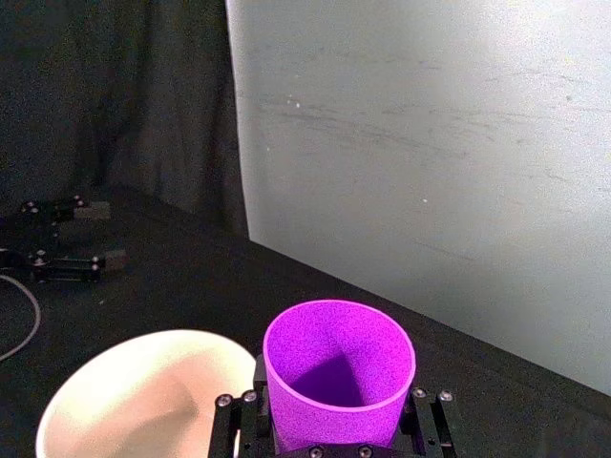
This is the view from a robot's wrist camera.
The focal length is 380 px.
The distance from the camera to the dark curtain at (115,94) is 79.7cm.
The extra depth of the spot at (160,265) over the spot at (305,387) is 37.8cm.
Relative to the camera, the spot at (43,372) sits at a depth of 35.4cm.
Seen from the camera, the spot at (561,125) lies at a depth of 55.6cm.
The spot at (250,79) sits 89.5cm from the camera.
The spot at (502,146) sits 61.3cm from the camera.
The spot at (50,276) is at a depth of 34.3cm.
